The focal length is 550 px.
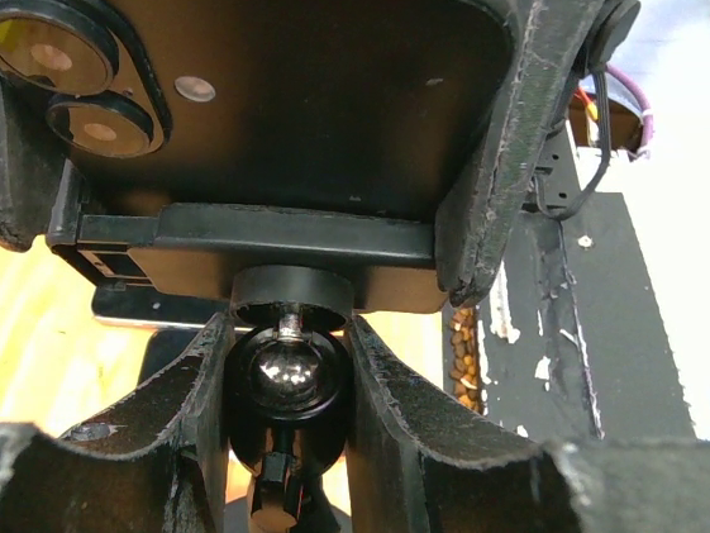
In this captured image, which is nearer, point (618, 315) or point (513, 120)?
point (513, 120)

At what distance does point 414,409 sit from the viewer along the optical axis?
85 mm

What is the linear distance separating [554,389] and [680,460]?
1.051ft

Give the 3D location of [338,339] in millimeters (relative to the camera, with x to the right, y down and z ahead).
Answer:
(-4, 17, 127)

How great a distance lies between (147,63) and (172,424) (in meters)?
0.052

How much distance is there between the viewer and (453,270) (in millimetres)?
95

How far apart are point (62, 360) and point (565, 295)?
32.3 centimetres

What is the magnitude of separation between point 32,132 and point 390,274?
72mm

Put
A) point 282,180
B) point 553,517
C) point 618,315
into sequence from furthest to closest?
point 618,315 > point 282,180 > point 553,517

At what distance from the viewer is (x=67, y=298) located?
0.345m

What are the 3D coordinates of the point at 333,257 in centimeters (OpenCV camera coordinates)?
(-0.5, -0.2, 11.1)

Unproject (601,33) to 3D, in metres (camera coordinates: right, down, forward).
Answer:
(0.159, -0.151, 0.369)

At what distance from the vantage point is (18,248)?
3.54 inches

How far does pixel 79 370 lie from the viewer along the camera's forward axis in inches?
12.49

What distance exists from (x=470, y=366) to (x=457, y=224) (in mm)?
274

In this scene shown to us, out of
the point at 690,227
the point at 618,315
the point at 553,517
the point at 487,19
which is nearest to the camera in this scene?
the point at 553,517

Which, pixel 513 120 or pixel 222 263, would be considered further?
pixel 222 263

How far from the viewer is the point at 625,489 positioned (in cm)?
3.5

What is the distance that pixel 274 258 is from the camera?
0.113m

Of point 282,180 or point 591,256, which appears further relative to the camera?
point 591,256

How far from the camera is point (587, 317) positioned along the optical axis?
364 mm

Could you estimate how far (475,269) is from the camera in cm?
9.2

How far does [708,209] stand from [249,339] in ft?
1.399
